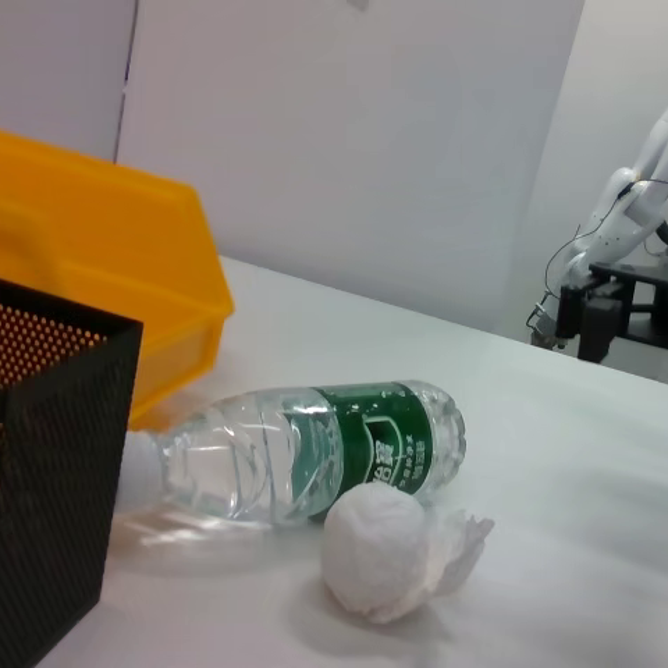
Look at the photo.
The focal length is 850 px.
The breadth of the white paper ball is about 6.2 cm.
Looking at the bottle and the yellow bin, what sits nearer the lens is the bottle.
